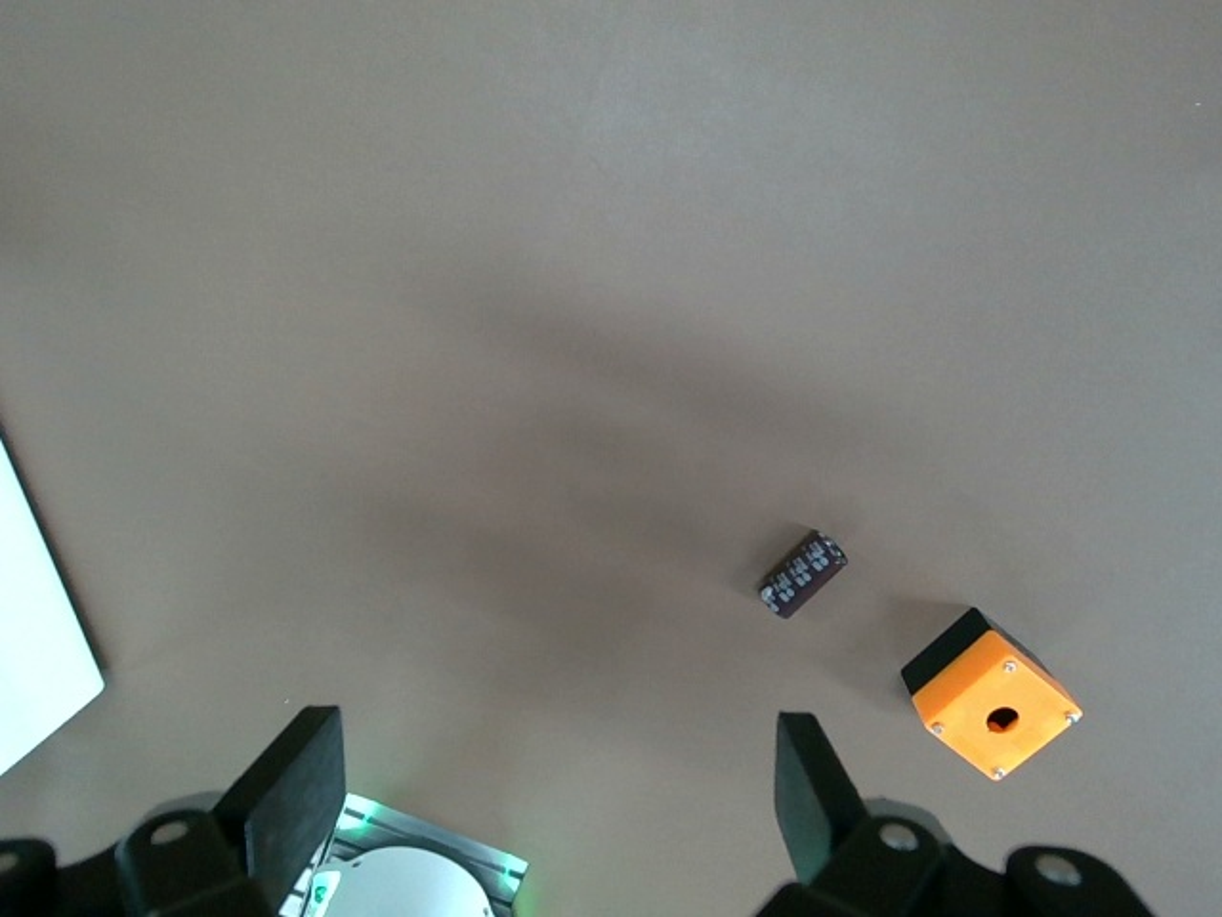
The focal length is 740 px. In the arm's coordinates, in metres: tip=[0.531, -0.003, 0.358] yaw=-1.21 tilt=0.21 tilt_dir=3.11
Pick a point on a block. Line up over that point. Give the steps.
Block: at (982, 692)
Going straight down, the gripper lands at: (636, 389)
Offset right in the picture: about 0.233 m
Offset up in the picture: about -0.190 m
Picture right, in the arm's axes = (cos(yaw), sin(yaw)) = (cos(-1.21), sin(-1.21)) = (0.353, -0.936)
Picture up, in the arm's axes = (-sin(yaw), cos(yaw)) = (0.936, 0.353)
Move = offset right * picture right + offset up * picture up = 0.233 * (0.353, -0.936) + (-0.190) * (0.936, 0.353) = (-0.096, -0.285) m
Goal = tip + move = (0.531, -0.003) + (-0.096, -0.285) = (0.435, -0.288) m
Distance to move = sqrt((-0.096)^2 + (-0.285)^2) = 0.301 m
Lined up before moving (within 0.02 m)? 0.301 >= 0.02, so no
